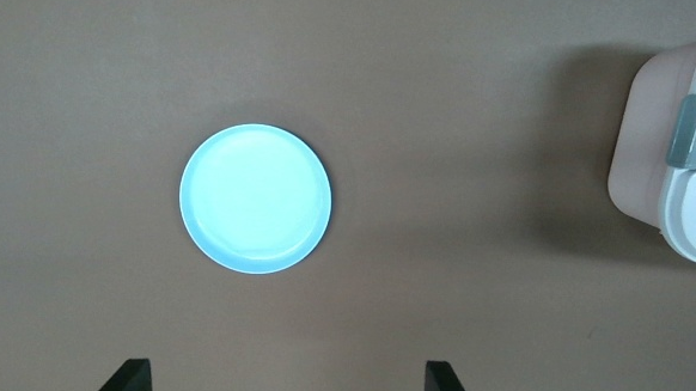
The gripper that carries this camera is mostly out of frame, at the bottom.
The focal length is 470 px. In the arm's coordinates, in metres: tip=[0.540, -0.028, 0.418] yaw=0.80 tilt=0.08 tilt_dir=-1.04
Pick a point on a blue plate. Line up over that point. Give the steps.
Blue plate: at (256, 194)
Where the gripper would land: (316, 207)
Offset right in the picture ≈ -0.075 m
Offset up in the picture ≈ 0.015 m
Picture right, in the arm's axes = (cos(yaw), sin(yaw)) = (cos(0.80), sin(0.80)) = (0.697, 0.717)
Picture up, in the arm's axes = (-sin(yaw), cos(yaw)) = (-0.717, 0.697)
Move = offset right × picture right + offset up × picture up = -0.075 × (0.697, 0.717) + 0.015 × (-0.717, 0.697) = (-0.063, -0.043) m
New position = tip + move = (0.540, -0.028) + (-0.063, -0.043) = (0.477, -0.071) m
Length of the move = √((-0.063)² + (-0.043)²) = 0.076 m
Lined up to begin with (within 0.02 m)? 0.076 ≥ 0.02, so no
